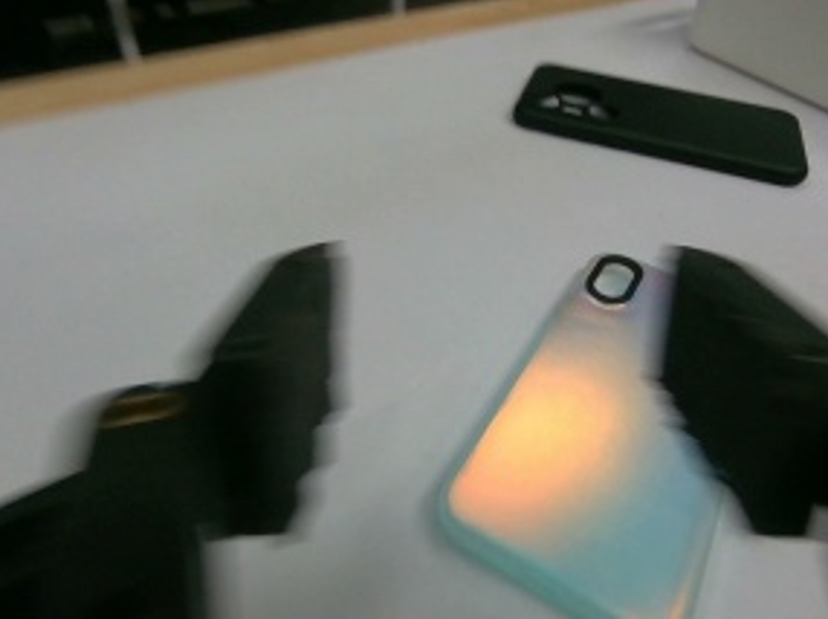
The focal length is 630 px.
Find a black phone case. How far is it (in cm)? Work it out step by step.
Position in the image: (713, 134)
Edge pixels: (524, 91), (804, 153)
Apparent span = √((804 - 524)² + (153 - 91)²) = 287 px
Physical span ≈ 16.2 cm
Depth = focal length · physical span / apparent span = 630 · 16.2 / 287 = 35.6 cm
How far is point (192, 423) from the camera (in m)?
0.07
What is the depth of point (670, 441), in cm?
21.5
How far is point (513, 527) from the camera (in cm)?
18.9
